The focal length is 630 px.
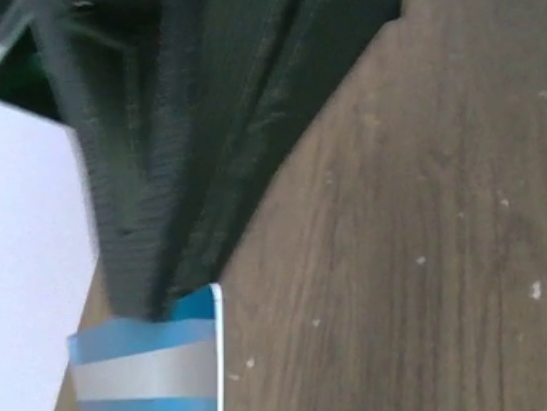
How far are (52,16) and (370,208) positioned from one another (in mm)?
346

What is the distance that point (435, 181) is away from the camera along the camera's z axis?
419 mm

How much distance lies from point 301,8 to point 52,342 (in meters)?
0.68

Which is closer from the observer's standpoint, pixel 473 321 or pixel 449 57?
pixel 473 321

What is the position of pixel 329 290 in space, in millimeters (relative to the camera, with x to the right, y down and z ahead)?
(38, 60, 440)

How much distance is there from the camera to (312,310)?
0.44 meters

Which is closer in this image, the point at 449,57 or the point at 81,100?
the point at 81,100

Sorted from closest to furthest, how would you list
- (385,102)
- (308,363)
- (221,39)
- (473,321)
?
(221,39)
(473,321)
(308,363)
(385,102)

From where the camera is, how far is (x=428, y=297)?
0.38 metres

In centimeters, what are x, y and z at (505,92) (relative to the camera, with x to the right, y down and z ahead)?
(14.3, -6.9, 41.3)

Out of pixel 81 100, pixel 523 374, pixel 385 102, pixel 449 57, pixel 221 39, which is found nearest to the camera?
pixel 221 39

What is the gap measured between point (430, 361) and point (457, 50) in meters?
0.23

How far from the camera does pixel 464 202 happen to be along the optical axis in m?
0.39

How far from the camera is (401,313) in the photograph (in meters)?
0.38

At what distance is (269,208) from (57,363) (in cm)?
34.2

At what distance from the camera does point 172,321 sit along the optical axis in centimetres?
10.9

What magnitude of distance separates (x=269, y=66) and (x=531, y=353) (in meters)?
0.26

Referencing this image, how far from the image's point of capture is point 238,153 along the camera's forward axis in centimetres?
10.6

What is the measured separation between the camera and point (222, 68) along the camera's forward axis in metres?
0.10

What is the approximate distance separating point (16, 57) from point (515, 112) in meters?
0.31

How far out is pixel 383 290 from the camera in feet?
1.32

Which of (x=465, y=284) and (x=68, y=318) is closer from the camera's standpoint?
(x=465, y=284)

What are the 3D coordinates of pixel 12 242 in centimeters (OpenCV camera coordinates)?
(-30.6, 4.3, 71.1)
